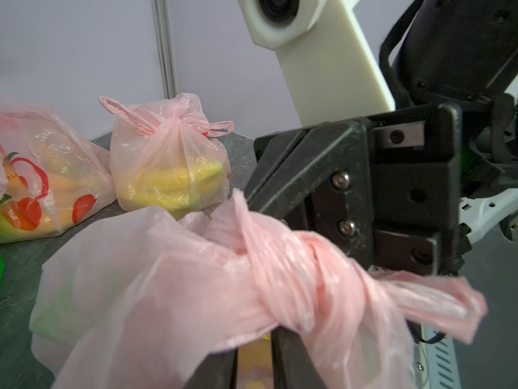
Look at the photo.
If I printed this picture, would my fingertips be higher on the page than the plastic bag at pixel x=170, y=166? No.
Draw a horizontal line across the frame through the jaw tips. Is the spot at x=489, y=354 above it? No.
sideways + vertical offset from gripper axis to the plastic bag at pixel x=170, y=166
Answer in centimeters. You'd move 13.3 cm to the left and 4.3 cm down.
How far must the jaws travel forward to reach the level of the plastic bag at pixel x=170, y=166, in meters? Looks like 0.284 m.
